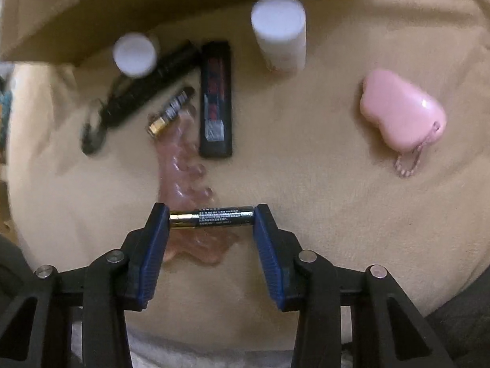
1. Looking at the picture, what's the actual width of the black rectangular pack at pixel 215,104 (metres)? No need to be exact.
0.02 metres.
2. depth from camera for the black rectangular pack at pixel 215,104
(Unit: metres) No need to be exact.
0.14 metres.
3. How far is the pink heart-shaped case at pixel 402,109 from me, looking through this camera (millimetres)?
98 millimetres.
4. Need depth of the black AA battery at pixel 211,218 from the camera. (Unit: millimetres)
118 millimetres.
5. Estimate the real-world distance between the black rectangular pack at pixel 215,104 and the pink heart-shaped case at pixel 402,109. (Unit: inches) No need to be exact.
4 inches.
